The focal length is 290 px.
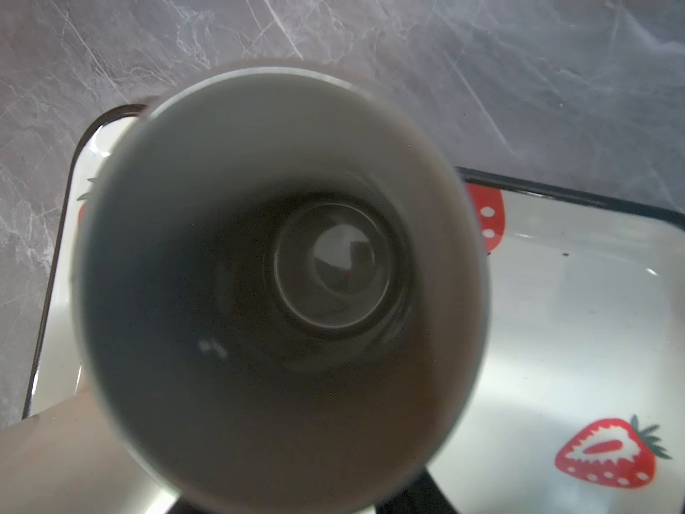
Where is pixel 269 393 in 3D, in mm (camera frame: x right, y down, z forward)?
(-23, 40, 89)

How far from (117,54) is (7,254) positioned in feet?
0.528

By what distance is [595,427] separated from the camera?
15.4cm

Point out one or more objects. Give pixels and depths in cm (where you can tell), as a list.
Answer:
- table (5,134): 19.1 cm
- tray (605,311): 15.2 cm
- grey mug (270,288)

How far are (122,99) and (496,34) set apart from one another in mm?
232

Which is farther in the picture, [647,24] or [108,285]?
[647,24]

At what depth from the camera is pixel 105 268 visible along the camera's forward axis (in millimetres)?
58

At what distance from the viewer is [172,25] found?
176mm

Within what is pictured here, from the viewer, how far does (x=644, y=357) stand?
150 millimetres

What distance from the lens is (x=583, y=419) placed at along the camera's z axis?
0.154 meters

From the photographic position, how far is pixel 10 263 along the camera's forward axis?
193 millimetres

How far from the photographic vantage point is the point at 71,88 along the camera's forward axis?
18.4 centimetres

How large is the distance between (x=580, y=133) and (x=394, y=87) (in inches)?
3.78

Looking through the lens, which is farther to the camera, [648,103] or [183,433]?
[648,103]

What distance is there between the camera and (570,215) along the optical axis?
14.5 centimetres

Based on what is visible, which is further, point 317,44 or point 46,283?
point 46,283

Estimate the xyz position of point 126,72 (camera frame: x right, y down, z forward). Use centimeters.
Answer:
(-14.7, -11.8, 18.0)

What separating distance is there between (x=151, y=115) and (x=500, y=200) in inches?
5.86
